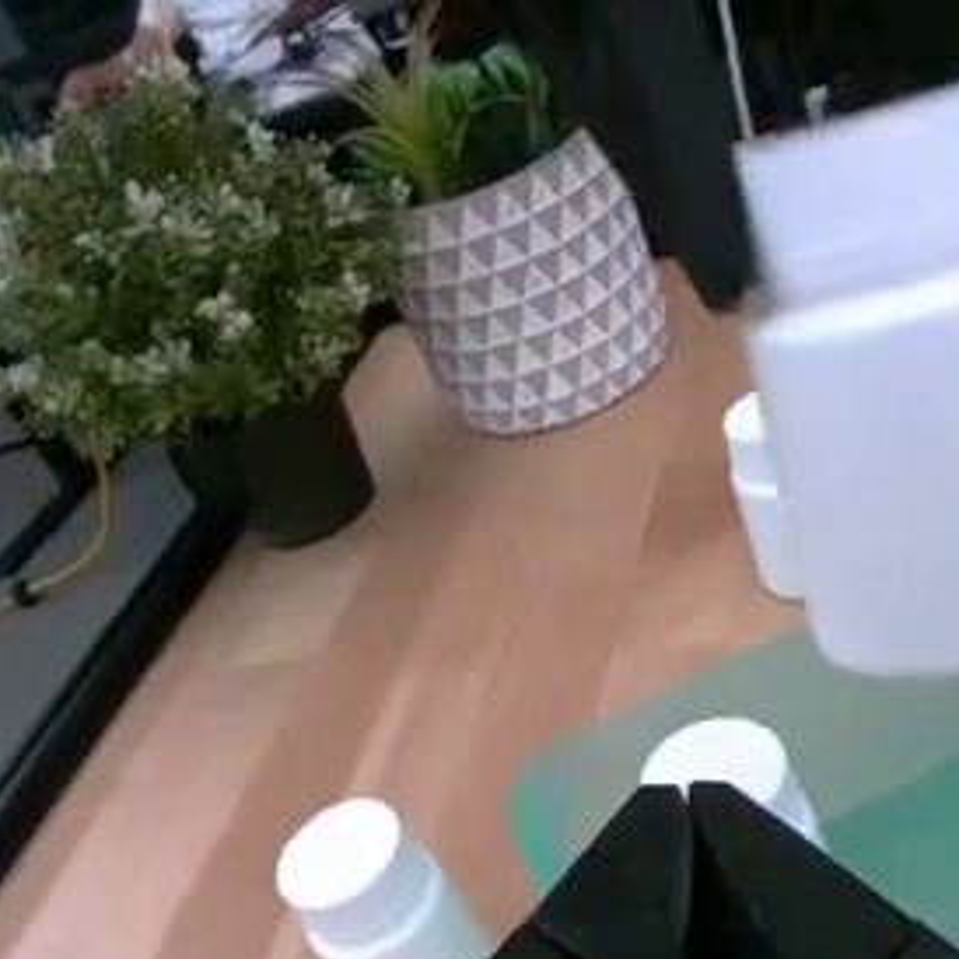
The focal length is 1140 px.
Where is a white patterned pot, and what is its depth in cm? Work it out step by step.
Position in the image: (533, 309)
Edge pixels: (485, 190), (591, 415)
Size in pixels = sqrt((591 - 485)^2 + (415 - 190)^2) = 249 px
Physical size: about 11.8 cm
Depth = focal length * physical size / size in pixels = 1140 * 11.8 / 249 = 54.0 cm
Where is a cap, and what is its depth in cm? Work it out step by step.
Position in the image: (890, 190)
Edge pixels: (868, 111), (914, 273)
Size in pixels = sqrt((914 - 868)^2 + (273 - 111)^2) = 168 px
Physical size: about 1.9 cm
Depth = focal length * physical size / size in pixels = 1140 * 1.9 / 168 = 12.9 cm
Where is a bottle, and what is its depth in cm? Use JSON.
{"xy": [908, 334], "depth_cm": 13.3}
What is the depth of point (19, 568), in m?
2.768
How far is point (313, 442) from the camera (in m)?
0.533
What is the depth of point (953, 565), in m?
0.144
